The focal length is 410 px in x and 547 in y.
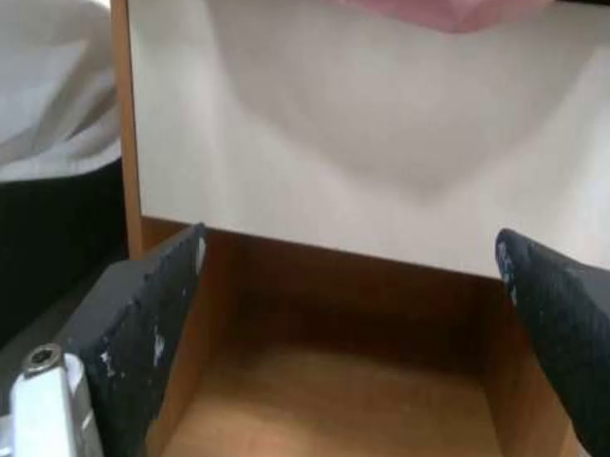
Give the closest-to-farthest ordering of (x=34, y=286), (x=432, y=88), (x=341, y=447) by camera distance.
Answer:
(x=432, y=88) → (x=34, y=286) → (x=341, y=447)

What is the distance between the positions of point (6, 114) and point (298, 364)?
38.6 cm

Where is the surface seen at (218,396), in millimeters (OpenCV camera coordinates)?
(-106, 154, 494)

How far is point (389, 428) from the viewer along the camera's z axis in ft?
1.55

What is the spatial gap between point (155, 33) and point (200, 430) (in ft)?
1.04

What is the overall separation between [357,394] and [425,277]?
20.1cm

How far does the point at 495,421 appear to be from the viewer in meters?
0.48

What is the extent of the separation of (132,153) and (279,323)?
1.139 feet

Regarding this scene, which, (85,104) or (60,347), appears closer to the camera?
(60,347)

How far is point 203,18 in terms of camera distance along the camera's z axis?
28.4cm

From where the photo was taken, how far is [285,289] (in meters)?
0.68

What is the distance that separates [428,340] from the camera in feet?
1.98

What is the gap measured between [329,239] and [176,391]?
0.808 ft

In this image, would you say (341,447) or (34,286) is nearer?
(34,286)

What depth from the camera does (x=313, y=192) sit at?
30.2cm

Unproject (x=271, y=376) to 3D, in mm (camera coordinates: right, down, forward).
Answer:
(-44, 145, 529)

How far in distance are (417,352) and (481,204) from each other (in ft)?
1.11

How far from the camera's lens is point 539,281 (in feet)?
0.33

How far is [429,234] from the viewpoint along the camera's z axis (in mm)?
293

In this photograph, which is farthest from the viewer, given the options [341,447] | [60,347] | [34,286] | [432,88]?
[341,447]

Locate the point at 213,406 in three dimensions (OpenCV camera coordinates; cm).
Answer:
(-10.9, 15.9, 47.9)

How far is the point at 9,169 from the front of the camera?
28.8 centimetres

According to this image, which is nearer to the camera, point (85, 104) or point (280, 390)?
point (85, 104)
